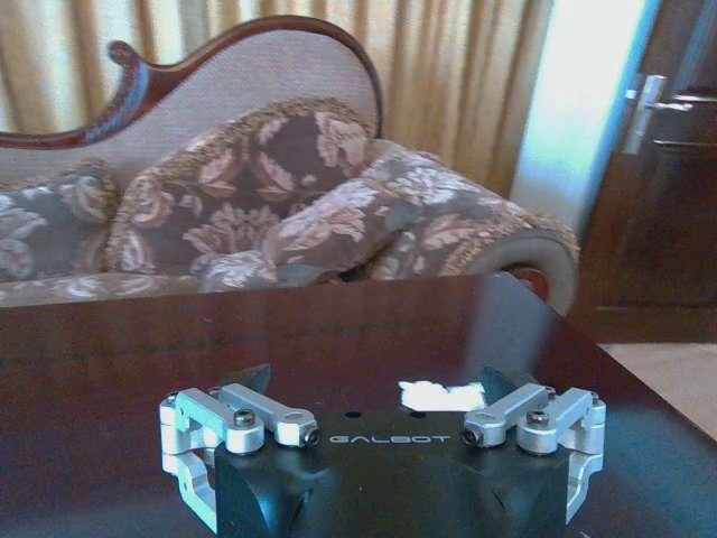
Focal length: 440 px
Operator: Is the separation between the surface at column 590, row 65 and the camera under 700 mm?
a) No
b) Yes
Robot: a)
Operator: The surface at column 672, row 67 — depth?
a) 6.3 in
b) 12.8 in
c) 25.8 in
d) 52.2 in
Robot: d)
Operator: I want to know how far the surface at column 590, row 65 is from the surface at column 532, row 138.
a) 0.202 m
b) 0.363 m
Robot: b)
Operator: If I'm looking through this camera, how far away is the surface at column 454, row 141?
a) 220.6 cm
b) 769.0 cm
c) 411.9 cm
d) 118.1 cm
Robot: a)
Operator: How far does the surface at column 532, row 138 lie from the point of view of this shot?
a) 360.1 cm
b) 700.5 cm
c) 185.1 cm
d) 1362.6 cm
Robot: c)
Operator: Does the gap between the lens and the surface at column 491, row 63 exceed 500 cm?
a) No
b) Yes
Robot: a)
